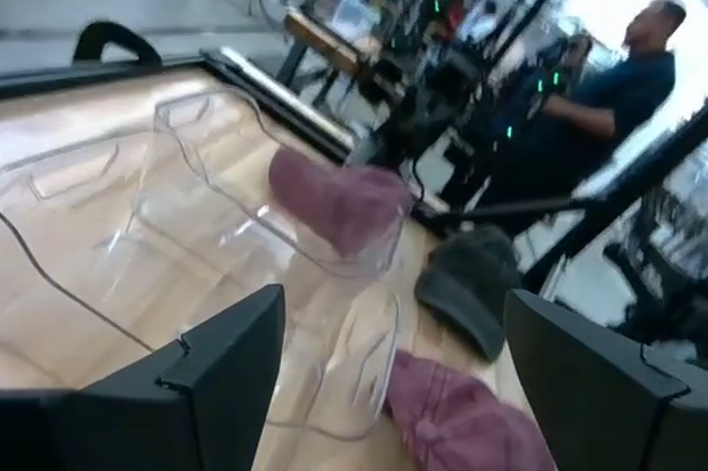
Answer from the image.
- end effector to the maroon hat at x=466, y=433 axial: 18.3 cm
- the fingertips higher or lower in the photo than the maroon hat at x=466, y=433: Higher
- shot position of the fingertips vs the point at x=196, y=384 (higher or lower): Higher
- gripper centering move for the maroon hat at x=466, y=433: Right by 7.1 cm / down by 22.1 cm
